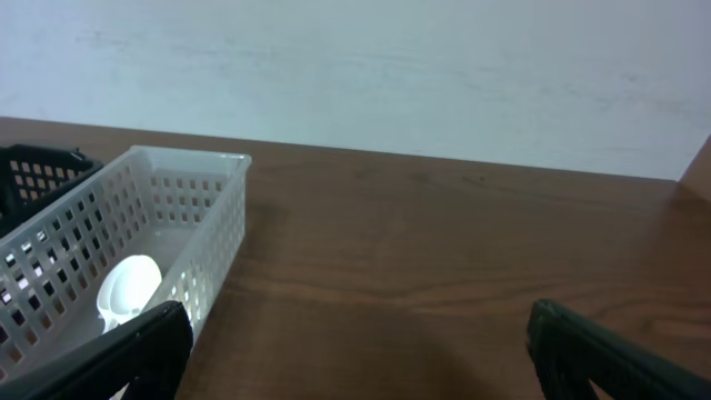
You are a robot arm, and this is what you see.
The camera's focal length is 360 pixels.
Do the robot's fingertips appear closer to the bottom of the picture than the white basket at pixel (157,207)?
yes
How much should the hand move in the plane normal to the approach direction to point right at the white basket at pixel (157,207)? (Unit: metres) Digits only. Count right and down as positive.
[-0.211, 0.097]
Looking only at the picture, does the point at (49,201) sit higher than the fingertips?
yes
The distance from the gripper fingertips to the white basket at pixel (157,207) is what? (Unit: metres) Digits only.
0.358
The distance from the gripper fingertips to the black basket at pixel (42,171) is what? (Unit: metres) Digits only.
0.392
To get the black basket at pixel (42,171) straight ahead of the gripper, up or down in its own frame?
down
